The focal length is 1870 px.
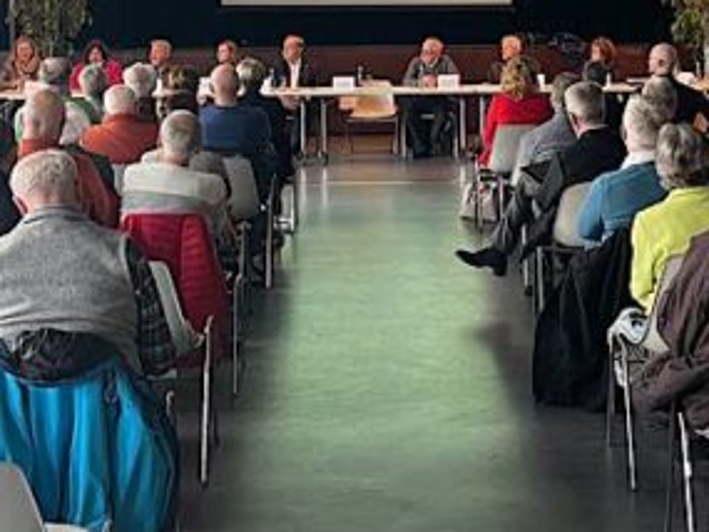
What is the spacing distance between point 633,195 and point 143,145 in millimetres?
3108

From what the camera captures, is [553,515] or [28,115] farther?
[28,115]

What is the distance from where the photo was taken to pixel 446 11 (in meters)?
20.2

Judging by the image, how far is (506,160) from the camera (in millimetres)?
11351

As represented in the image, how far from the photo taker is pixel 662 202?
20.9 feet

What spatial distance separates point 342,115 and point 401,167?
8.22 feet

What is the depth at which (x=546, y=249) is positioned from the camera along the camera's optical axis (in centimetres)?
861

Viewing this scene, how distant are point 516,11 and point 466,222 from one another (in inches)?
304

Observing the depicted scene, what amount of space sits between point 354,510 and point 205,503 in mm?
502

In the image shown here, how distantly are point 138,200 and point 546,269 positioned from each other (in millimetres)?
2422

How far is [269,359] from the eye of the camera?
8514mm

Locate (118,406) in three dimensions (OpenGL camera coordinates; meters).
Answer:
(-0.57, -0.34, -4.58)

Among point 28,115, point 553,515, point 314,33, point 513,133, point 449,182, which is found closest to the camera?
point 553,515

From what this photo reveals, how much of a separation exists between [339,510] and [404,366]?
2.25 meters

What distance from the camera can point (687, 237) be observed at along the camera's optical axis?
610 centimetres

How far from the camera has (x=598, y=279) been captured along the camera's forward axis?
7.13 metres

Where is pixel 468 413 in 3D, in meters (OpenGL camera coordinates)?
(0.45, -0.58, -7.37)

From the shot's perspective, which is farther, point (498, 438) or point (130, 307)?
point (498, 438)

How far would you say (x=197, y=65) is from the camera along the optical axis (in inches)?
788

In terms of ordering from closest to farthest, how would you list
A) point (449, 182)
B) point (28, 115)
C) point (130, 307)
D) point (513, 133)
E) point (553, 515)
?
point (130, 307)
point (553, 515)
point (28, 115)
point (513, 133)
point (449, 182)

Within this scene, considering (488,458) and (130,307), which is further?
(488,458)

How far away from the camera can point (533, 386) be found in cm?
761

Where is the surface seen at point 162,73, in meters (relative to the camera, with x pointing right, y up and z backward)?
(-1.32, 1.33, -12.90)
